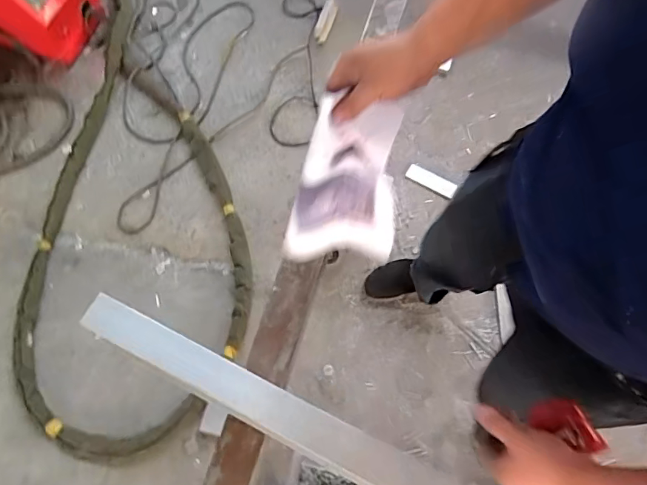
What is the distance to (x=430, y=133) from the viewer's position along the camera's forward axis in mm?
1602

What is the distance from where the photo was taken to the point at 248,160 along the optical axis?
1.51m

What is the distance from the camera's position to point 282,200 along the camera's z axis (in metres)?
1.50

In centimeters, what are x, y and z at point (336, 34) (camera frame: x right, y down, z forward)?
(5.0, -75.8, 169.6)

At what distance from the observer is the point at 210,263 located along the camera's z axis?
140.5cm

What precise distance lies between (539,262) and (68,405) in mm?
1304

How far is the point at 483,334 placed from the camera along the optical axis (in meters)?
1.30

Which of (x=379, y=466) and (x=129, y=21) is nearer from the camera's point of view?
(x=379, y=466)

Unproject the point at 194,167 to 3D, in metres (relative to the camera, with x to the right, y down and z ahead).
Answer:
(-0.400, -0.235, 1.470)

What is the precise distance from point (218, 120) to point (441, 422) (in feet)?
3.75

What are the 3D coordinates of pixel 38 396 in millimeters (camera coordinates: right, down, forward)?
(-767, 417, 1291)

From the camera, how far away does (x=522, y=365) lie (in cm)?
67.1

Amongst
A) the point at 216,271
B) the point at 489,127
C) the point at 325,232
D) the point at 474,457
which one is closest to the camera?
the point at 325,232

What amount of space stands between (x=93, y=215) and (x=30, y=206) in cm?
21.0

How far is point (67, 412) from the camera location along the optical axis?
1.27 metres

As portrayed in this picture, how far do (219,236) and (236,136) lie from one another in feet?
1.14

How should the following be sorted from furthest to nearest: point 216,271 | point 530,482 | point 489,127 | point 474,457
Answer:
point 489,127 > point 216,271 > point 474,457 > point 530,482

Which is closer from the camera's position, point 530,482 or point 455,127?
point 530,482

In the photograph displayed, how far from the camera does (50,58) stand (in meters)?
1.72

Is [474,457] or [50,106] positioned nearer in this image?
[474,457]

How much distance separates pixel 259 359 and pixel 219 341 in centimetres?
49.0

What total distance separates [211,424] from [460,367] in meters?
0.69

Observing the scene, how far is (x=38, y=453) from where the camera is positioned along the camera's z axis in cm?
120.9
